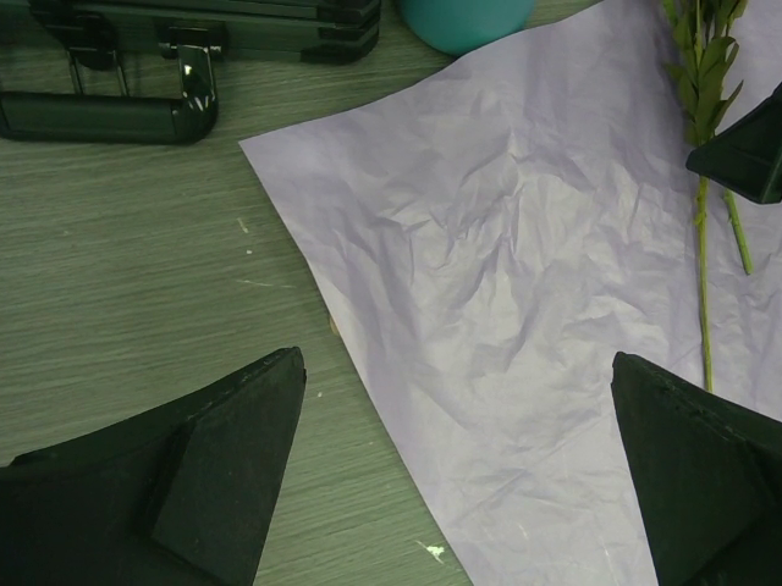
Question: If the black hard-shell carrying case seen at column 197, row 31 must end up exactly halfway across the photo, which way does it travel, right or left?
Answer: Right

Question: If this photo were flipped vertically, which side would the thin green stem seen at column 733, row 210 be on, right or left?
Answer: Right

